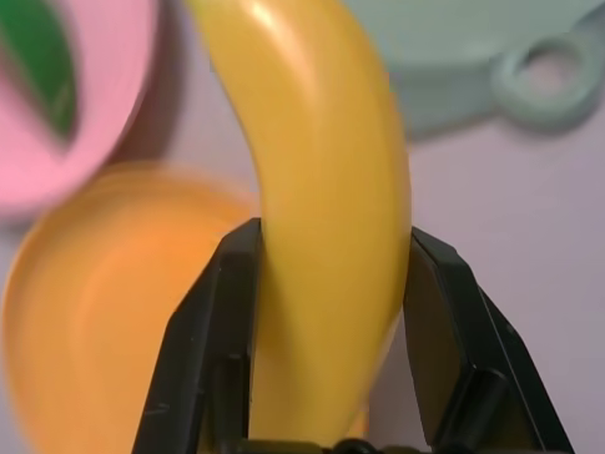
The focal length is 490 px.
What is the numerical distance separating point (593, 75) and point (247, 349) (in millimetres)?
171

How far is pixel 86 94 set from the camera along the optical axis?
0.243 meters

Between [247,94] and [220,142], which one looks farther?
[220,142]

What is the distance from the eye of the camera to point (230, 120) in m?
0.231

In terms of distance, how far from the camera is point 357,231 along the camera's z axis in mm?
110

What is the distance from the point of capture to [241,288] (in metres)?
0.095

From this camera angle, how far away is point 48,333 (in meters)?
0.263

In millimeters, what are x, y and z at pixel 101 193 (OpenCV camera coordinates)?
(-98, -16, 236)

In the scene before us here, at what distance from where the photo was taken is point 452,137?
0.204 meters

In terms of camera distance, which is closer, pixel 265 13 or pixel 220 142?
pixel 265 13

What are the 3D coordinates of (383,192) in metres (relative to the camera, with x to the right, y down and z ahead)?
(0.018, -0.008, 0.110)

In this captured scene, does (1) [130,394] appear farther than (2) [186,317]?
Yes

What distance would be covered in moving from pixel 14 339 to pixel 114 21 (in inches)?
6.92

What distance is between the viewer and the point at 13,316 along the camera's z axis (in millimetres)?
259

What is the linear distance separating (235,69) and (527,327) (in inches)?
6.35

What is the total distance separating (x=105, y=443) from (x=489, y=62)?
0.877 ft

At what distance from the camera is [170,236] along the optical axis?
0.240 meters

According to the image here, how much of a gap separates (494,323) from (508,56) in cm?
13.8

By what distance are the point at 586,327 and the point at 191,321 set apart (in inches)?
6.78

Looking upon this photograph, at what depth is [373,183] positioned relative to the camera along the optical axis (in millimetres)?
109

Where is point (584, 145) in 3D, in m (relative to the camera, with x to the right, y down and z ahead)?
(0.108, -0.031, 0.189)
